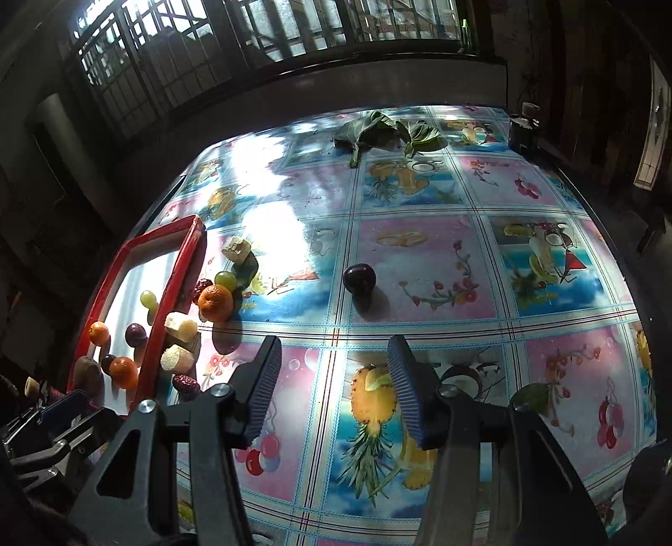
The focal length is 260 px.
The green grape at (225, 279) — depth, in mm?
250

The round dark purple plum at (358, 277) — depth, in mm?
211

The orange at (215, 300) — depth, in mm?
222

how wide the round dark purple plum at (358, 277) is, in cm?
2.8

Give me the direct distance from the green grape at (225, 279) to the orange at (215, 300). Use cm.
3.5

